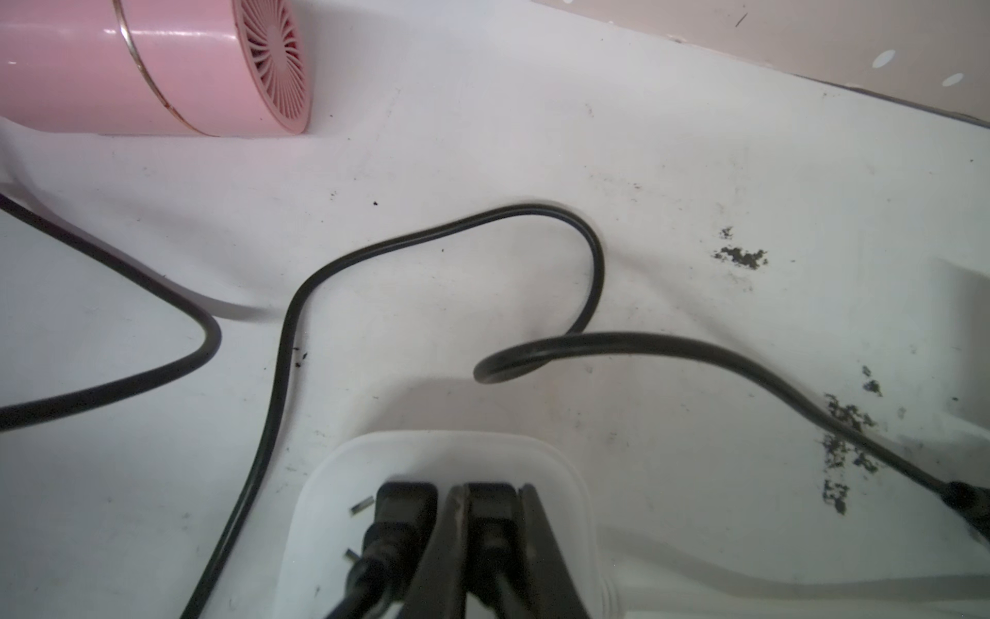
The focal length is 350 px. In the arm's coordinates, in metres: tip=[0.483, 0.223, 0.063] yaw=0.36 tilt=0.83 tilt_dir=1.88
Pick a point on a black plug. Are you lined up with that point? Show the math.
Black plug: pixel (490, 508)
Going straight down, the gripper lands at: (494, 503)
Error right in the picture ≈ -0.001 m
Error up in the picture ≈ -0.001 m
Picture right, in the arm's axes = (cos(yaw), sin(yaw)) = (cos(0.36), sin(0.36)) = (0.936, 0.352)
Picture up, in the arm's axes = (-sin(yaw), cos(yaw)) = (-0.352, 0.936)
Move = error right × picture right + error up × picture up = -0.001 × (0.936, 0.352) + (-0.001) × (-0.352, 0.936) = (-0.001, -0.001) m
Target = tip + move = (0.483, 0.223) + (-0.001, -0.001) = (0.482, 0.222) m
Length of the move = √((-0.001)² + (-0.001)²) = 0.001 m
Lined up (within 0.02 m)? 0.001 < 0.02, so yes
